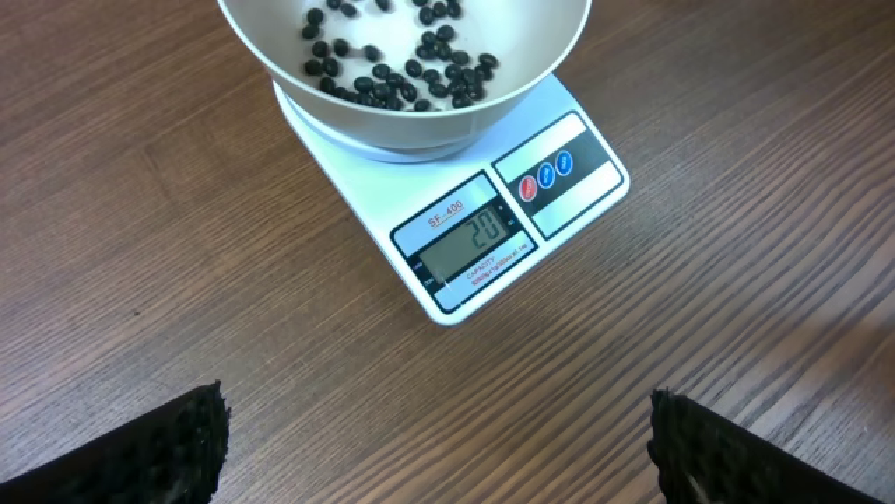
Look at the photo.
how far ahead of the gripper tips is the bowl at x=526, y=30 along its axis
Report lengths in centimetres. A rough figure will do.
The bowl at x=526, y=30: 21 centimeters.
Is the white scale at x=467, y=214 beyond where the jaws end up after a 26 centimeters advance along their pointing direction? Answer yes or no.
No
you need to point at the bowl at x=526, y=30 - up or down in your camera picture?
Up, toward the bowl at x=526, y=30.
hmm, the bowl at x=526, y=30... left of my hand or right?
Right, judging by the image.
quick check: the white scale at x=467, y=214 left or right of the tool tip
Right, judging by the image.
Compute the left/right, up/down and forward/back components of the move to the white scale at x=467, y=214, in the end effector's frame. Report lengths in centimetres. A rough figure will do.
Shift 1 centimeter to the right, 2 centimeters down and 17 centimeters forward.
